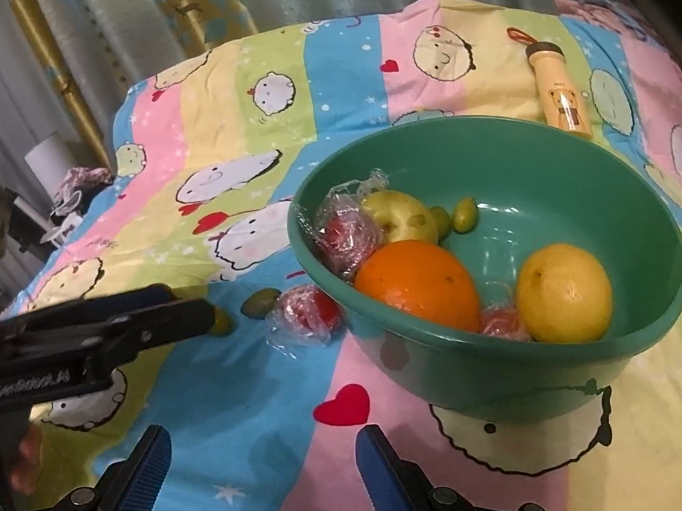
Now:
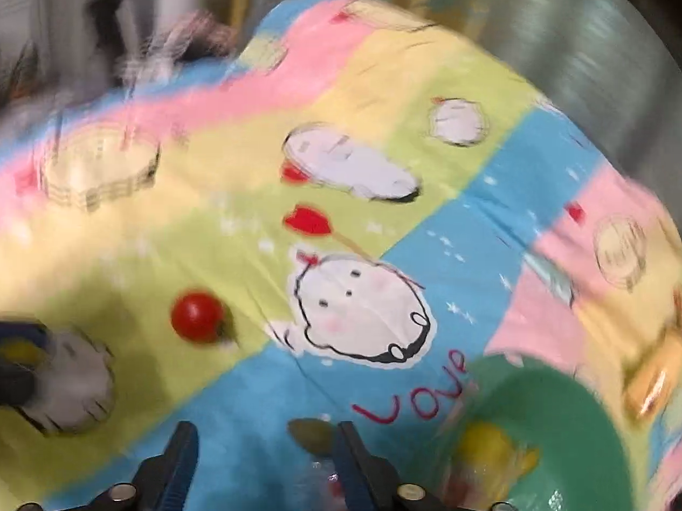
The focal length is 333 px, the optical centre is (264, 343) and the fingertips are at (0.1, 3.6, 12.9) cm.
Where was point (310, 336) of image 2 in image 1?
[237, 266]
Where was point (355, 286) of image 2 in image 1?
[255, 226]
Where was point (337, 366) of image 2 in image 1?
[263, 267]
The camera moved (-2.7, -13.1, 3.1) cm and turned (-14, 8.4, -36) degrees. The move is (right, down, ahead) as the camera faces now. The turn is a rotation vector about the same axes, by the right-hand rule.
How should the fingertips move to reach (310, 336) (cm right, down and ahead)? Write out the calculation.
Same point in image 1: (237, 266)
Lens distortion: small
Corrected for the turn = (237, 266) rotated by (14, -8.4, 36) degrees = (268, 160)
Shift in y = 160 - 336 = -176 px
Pixels from centre = 160 - 343 = -183 px
Depth = (focal length · move down - pixels from centre · move ahead) / shift = (333 · (-13.1) - (-183) · 3.1) / (-176) = (-4362.3 - (-567.3)) / (-176) = -3795 / (-176) = 21.6 cm
Right of the camera = (x - centre x) · depth / focal length = (310 - 264) · 21.6 / 333 = 3.0 cm
Down from the camera = (y - centre y) · depth / focal length = (336 - 343) · 21.6 / 333 = -0.5 cm
Offset = (right, down, depth) - fingertips = (3.0, -0.5, 21.6) - (0.1, 3.6, 12.9) = (2.9, -4.1, 8.7) cm
Between the fingers? no
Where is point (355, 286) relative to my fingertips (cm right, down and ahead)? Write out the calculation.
Same point in image 1: (255, 226)
Lens distortion: small
Corrected for the turn = (255, 226) rotated by (14, -8.4, 36) degrees = (311, 134)
Shift in y = 134 - 286 = -152 px
Pixels from centre = 134 - 343 = -209 px
Depth = (focal length · move down - pixels from centre · move ahead) / shift = (333 · (-13.1) - (-209) · 3.1) / (-152) = (-4362.3 - (-647.9)) / (-152) = -3714.4 / (-152) = 24.4 cm
Right of the camera ≈ 6.9 cm
Down from the camera ≈ -4.3 cm
Offset = (right, down, depth) - fingertips = (6.9, -4.3, 24.4) - (0.1, 3.6, 12.9) = (6.8, -7.9, 11.5) cm
Between the fingers? no
